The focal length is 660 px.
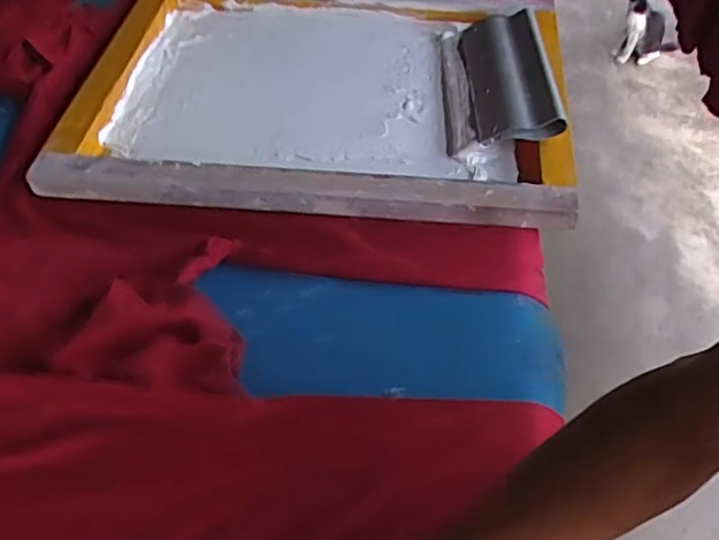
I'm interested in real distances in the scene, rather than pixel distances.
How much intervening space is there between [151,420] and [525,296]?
37.4cm

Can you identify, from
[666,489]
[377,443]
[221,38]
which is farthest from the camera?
[221,38]

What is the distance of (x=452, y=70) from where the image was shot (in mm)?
925

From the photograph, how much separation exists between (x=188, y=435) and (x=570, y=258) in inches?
59.55

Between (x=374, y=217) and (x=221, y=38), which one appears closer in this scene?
(x=374, y=217)

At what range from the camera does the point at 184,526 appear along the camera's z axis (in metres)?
0.525

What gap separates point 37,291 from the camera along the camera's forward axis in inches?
27.62

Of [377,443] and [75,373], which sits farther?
[75,373]

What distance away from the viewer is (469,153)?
2.661 ft

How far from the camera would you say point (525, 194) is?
73.2cm

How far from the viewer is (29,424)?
604mm

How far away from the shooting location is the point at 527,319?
2.159ft

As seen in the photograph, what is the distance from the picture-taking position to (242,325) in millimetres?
671

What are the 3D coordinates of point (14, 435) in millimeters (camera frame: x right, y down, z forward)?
(-290, 142, 601)

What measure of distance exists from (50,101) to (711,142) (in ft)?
7.515

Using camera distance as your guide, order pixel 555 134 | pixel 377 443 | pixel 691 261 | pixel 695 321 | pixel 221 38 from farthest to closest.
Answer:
pixel 691 261
pixel 695 321
pixel 221 38
pixel 555 134
pixel 377 443

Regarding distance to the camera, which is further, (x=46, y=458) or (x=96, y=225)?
(x=96, y=225)

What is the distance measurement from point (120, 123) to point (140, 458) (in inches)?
18.69

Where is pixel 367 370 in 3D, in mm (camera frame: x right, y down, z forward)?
(10, 98, 645)

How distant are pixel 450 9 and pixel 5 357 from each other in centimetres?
79.5

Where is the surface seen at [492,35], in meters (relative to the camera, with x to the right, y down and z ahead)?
(0.192, -0.334, 0.933)

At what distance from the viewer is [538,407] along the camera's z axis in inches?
23.41

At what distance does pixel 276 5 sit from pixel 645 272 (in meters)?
1.380
